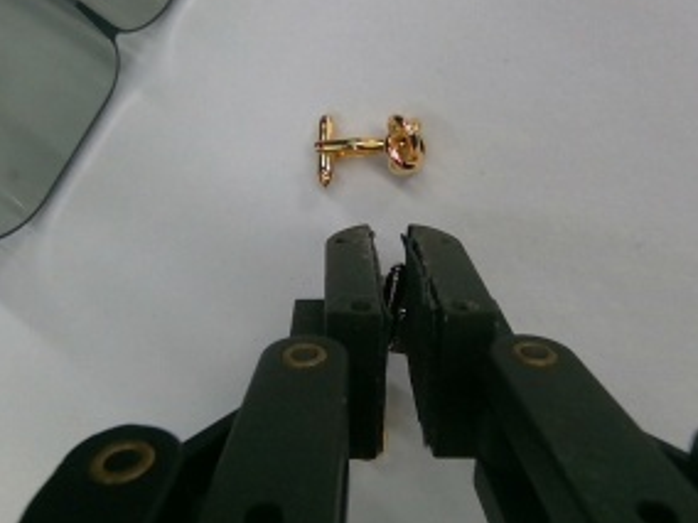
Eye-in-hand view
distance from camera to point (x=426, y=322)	7.7 cm
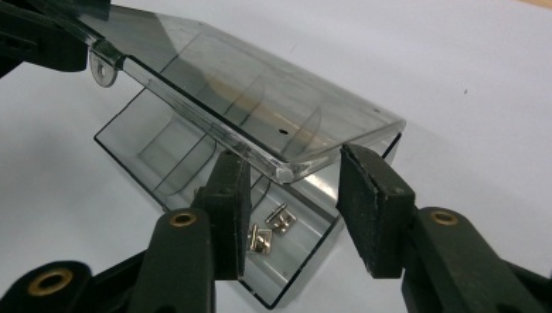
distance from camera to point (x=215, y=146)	24.7 cm
